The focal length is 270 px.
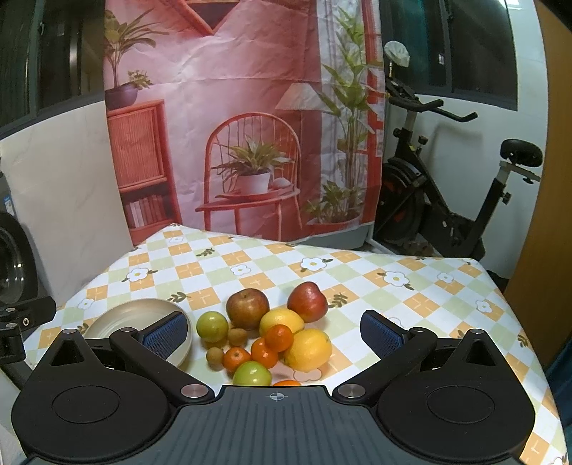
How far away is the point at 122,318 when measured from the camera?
0.41 meters

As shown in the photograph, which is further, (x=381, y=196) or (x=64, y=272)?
(x=381, y=196)

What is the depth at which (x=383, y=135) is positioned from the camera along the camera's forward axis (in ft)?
3.99

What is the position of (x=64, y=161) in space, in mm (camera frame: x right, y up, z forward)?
(-964, 406, 898)

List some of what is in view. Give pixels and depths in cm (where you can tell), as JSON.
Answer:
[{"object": "exercise bike", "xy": [438, 225]}, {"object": "table", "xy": [428, 285], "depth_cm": 47.7}]

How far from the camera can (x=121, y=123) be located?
733 millimetres

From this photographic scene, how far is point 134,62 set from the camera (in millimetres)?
651

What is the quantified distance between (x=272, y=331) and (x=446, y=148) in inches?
59.73

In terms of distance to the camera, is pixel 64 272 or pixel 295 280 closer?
pixel 295 280

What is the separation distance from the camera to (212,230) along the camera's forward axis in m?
1.08

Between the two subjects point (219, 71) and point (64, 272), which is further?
point (64, 272)

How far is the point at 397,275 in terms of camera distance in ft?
1.70

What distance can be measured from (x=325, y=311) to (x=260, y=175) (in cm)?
78.5

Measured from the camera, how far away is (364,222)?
4.665ft

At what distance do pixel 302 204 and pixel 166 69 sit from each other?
0.82m

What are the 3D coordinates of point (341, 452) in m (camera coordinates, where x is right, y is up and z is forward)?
(0.013, -0.038, 0.038)

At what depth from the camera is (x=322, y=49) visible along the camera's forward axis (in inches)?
35.26

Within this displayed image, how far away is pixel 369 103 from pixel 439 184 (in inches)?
25.89
